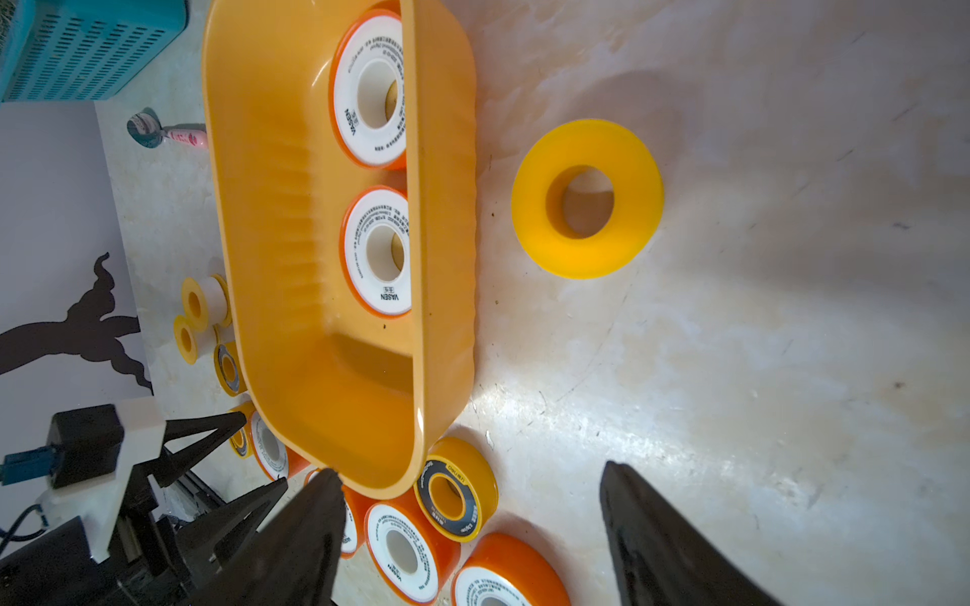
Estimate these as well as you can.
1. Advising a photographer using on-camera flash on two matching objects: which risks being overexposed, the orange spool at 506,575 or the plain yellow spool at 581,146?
The plain yellow spool
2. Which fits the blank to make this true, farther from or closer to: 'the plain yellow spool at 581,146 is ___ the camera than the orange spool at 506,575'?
Closer to
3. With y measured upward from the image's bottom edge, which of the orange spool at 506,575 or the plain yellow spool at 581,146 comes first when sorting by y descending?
The plain yellow spool
